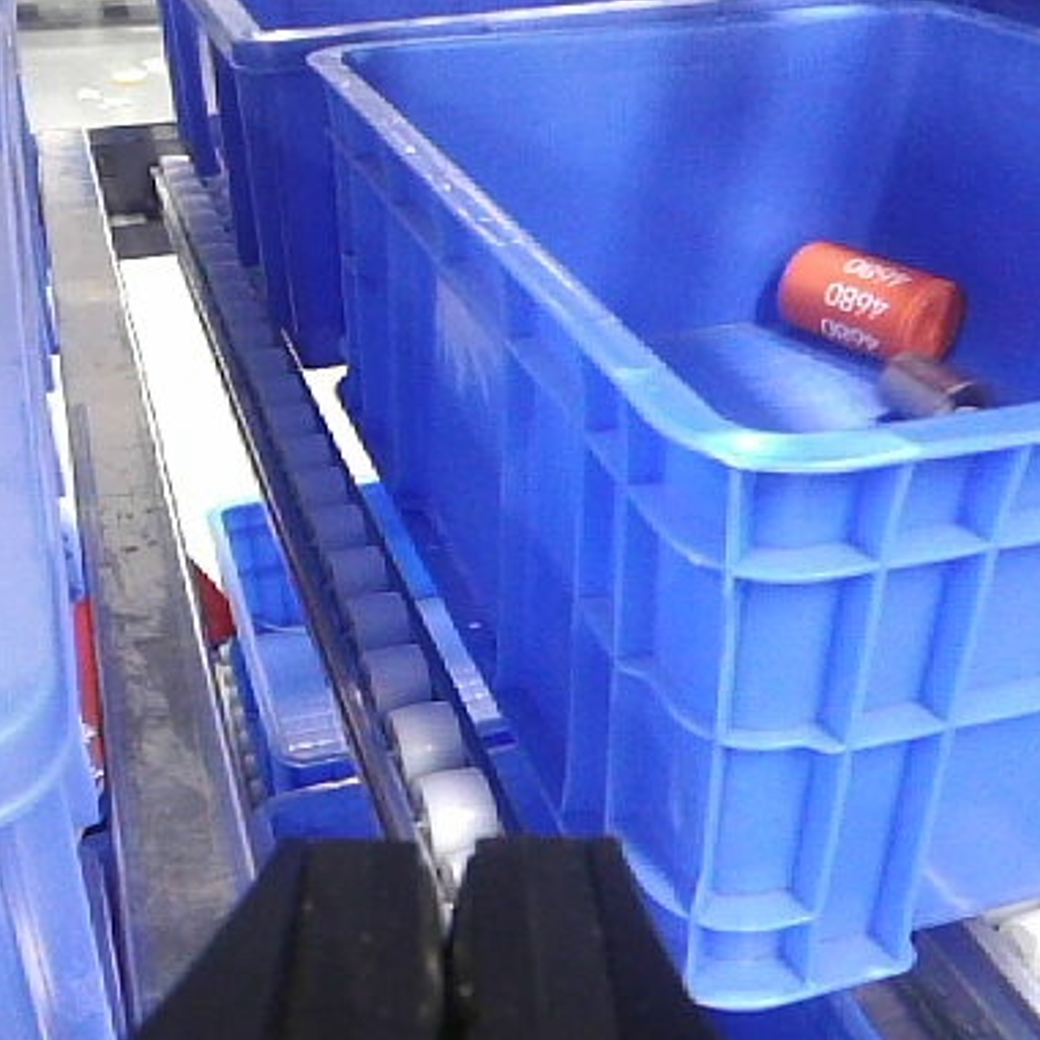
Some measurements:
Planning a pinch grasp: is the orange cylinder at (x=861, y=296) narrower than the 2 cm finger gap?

No

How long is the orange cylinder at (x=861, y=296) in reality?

~9.0 cm

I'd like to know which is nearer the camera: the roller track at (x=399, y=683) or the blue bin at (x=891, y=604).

The blue bin

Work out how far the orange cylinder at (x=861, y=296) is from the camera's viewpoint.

~66.3 cm

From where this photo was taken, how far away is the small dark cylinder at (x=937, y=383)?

~62.9 cm

